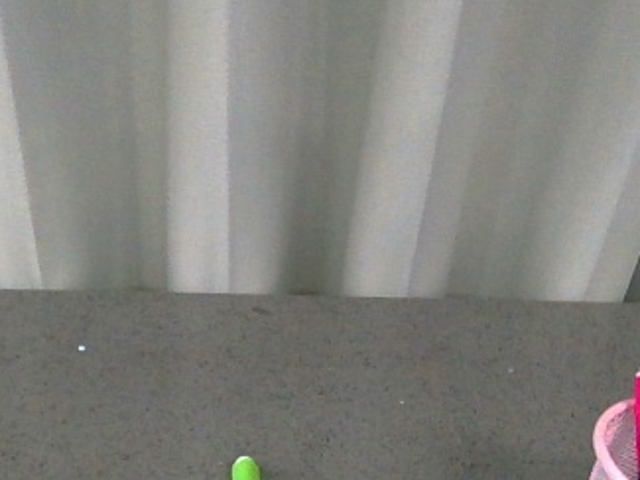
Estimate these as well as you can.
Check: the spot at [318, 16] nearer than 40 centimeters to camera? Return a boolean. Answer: False
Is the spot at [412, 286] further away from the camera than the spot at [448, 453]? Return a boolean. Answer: True
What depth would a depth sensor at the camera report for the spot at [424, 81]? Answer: 57 centimeters.
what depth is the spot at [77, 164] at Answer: 60 centimeters.
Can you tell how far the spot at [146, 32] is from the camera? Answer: 58 centimeters.
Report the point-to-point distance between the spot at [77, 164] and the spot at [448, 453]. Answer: 35 centimeters.
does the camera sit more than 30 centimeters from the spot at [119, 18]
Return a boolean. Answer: True
